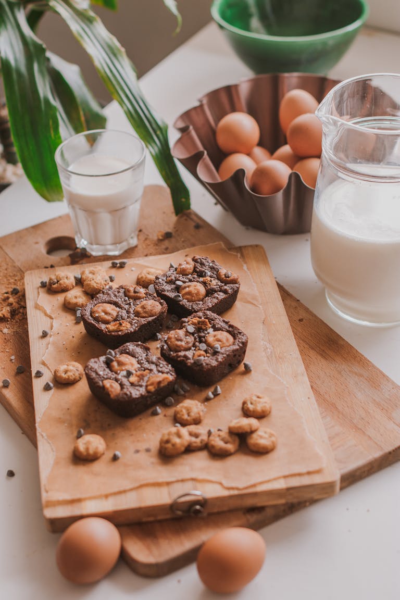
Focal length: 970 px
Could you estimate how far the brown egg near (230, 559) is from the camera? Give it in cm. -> ~65.7 cm
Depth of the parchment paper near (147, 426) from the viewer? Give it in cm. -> ~75.1 cm
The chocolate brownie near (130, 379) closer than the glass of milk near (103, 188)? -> yes
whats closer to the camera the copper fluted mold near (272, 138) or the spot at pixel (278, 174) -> the spot at pixel (278, 174)
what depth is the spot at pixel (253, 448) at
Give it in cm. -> ~72.4 cm
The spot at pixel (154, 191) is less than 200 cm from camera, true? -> yes
